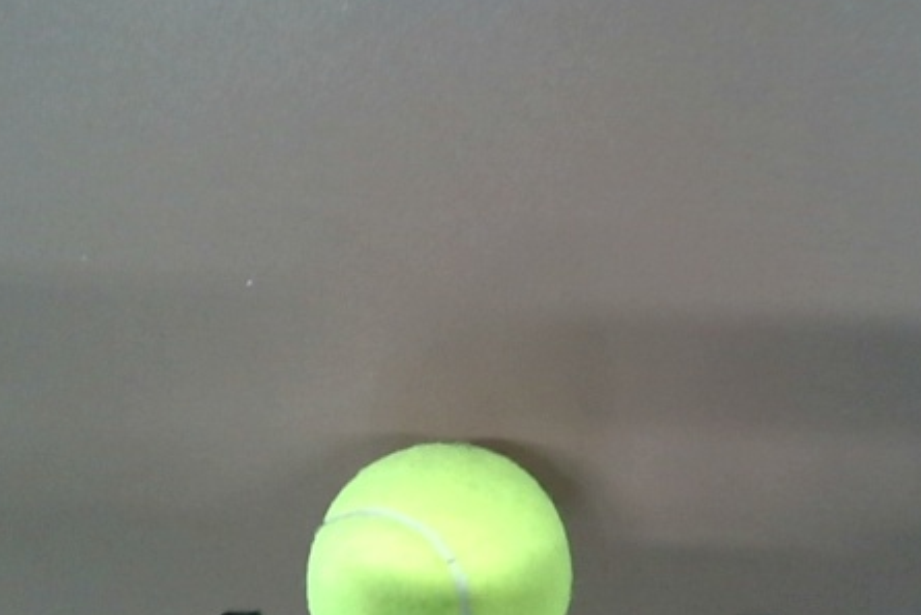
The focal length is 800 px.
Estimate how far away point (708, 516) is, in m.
0.233
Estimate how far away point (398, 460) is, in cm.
19.5
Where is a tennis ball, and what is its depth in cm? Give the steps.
Pixel: (437, 568)
Endpoints: (307, 577), (570, 577)
Size in the image = 570 − 307 = 263 px
Actual size ≈ 6.2 cm
Depth = focal length × actual size / size in the image = 800 × 6.2 / 263 = 18.9 cm
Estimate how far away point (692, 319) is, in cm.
22.0
